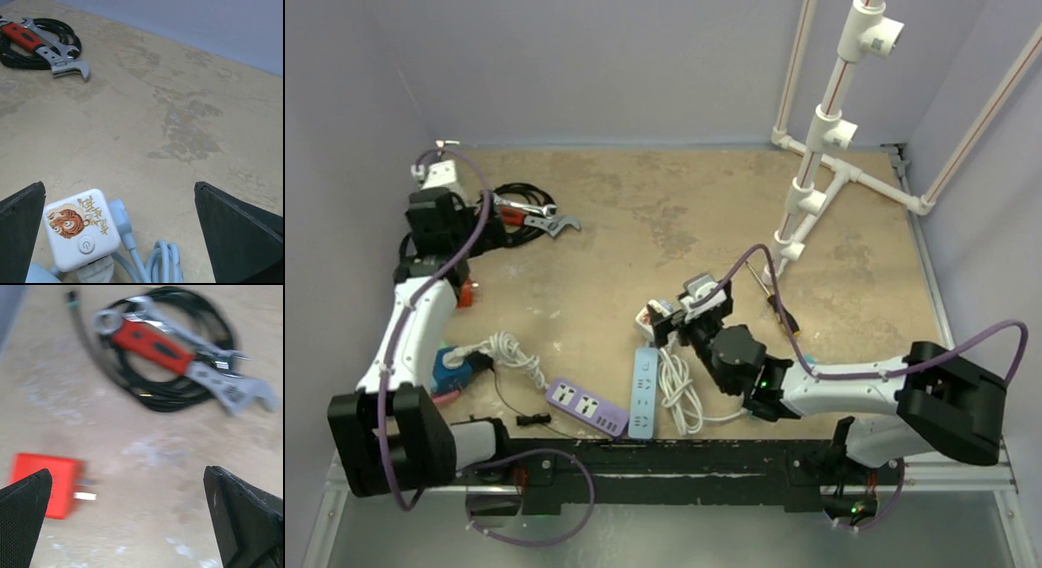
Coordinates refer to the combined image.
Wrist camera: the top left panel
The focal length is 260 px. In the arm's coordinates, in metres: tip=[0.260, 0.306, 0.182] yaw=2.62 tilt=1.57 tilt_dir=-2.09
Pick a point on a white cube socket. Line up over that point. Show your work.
White cube socket: at (80, 230)
Where the gripper would land: (117, 247)
Error right in the picture ≈ -0.031 m
Error up in the picture ≈ 0.011 m
Picture right, in the arm's axes = (cos(yaw), sin(yaw)) = (cos(2.62), sin(2.62)) = (-0.867, 0.498)
Picture up, in the arm's axes = (-sin(yaw), cos(yaw)) = (-0.498, -0.867)
Move = error right * picture right + error up * picture up = -0.031 * (-0.867, 0.498) + 0.011 * (-0.498, -0.867) = (0.021, -0.025) m
New position = tip + move = (0.260, 0.306) + (0.021, -0.025) = (0.281, 0.281) m
Length of the move = sqrt(0.021^2 + (-0.025)^2) = 0.033 m
Lined up already (within 0.02 m)? 0.033 >= 0.02, so no
